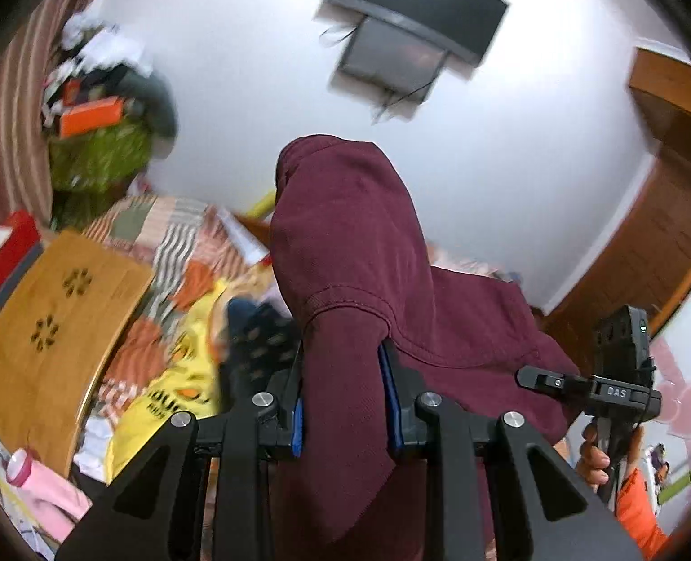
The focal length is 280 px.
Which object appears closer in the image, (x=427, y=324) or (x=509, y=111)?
(x=427, y=324)

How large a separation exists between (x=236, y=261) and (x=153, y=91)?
2.878 ft

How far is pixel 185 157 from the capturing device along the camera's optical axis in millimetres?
1114

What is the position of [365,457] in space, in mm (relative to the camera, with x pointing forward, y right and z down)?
(77, 6, 58)

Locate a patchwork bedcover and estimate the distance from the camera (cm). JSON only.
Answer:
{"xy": [176, 239], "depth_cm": 65.2}

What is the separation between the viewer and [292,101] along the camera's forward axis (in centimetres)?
100.0

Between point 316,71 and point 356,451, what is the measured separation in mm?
1260

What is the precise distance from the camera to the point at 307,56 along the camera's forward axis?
86.3cm

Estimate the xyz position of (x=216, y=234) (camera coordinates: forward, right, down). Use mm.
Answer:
(719, -367, -130)

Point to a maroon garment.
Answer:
(347, 239)

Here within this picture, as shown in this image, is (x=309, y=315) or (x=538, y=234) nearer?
(x=309, y=315)

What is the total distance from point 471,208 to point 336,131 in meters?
0.831

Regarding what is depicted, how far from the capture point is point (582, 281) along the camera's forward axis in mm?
1612

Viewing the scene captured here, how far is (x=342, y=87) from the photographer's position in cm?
96.9

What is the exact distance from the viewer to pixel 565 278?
1.758 m

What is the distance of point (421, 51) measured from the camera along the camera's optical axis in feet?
2.599

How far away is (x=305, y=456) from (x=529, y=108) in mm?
1587

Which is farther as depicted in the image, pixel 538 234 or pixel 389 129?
pixel 538 234

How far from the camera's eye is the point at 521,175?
121.6 cm
